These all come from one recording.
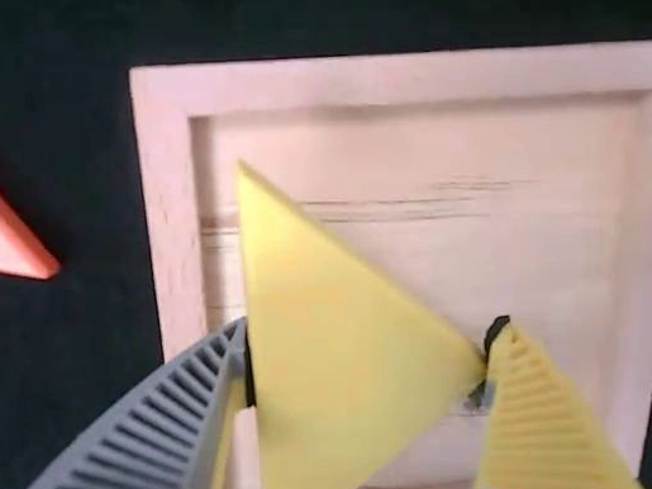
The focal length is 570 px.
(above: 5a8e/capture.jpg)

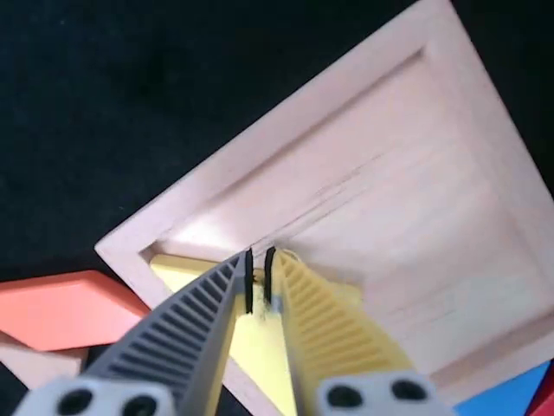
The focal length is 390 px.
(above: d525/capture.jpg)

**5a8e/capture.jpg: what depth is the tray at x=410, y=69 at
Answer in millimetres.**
119

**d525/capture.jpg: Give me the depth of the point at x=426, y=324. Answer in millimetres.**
139

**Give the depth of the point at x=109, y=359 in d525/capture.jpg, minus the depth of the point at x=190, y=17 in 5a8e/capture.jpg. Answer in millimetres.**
-32

